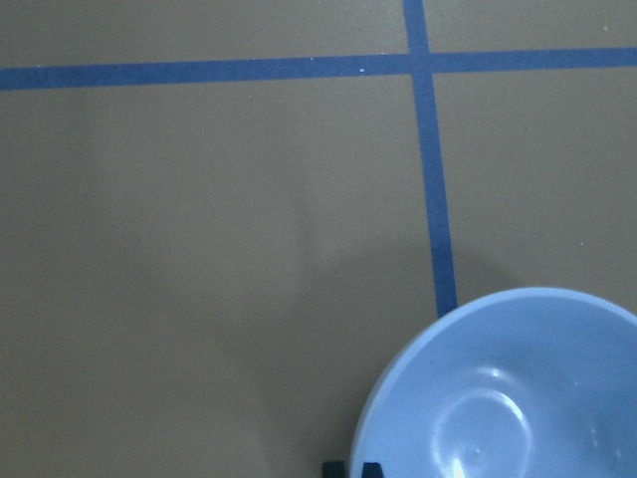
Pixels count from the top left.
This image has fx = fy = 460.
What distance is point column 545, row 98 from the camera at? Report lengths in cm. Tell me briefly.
About 23.0 centimetres from the camera.
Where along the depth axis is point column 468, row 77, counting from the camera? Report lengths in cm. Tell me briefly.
Maybe 22.7 centimetres.
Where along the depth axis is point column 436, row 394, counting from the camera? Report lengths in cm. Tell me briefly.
Depth: 19.8 centimetres.
